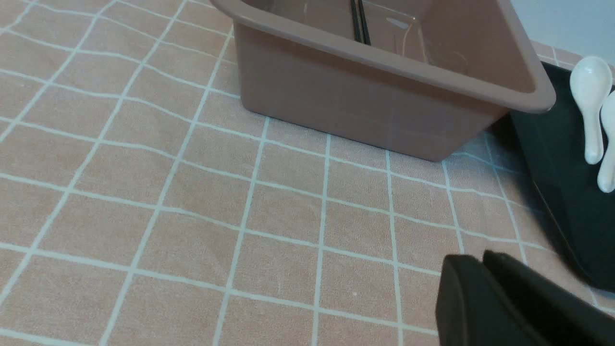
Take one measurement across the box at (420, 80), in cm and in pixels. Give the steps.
Physical span ≈ 20.3 cm
Edge pixels: (239, 80), (549, 80)
Apparent span = 549 - 239 = 310 px
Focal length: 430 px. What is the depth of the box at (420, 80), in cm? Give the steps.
Distance from the camera = focal length × physical span / apparent span = 430 × 20.3 / 310 = 28.2 cm
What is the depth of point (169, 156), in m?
0.266
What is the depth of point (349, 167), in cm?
30.7
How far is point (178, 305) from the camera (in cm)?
20.8
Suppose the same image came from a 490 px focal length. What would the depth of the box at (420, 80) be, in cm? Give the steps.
Distance from the camera = focal length × physical span / apparent span = 490 × 20.3 / 310 = 32.1 cm
